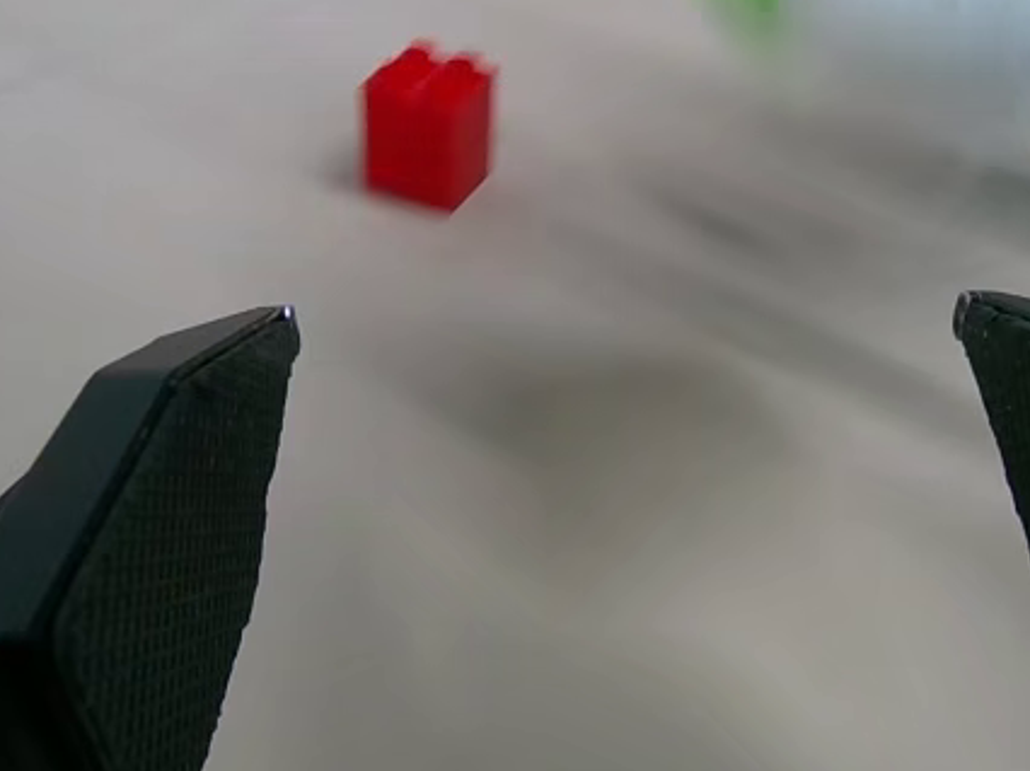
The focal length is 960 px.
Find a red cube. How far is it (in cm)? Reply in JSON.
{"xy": [426, 129], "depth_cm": 27.1}
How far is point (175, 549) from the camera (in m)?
0.070
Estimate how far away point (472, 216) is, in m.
0.285
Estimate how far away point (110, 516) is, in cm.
6.2
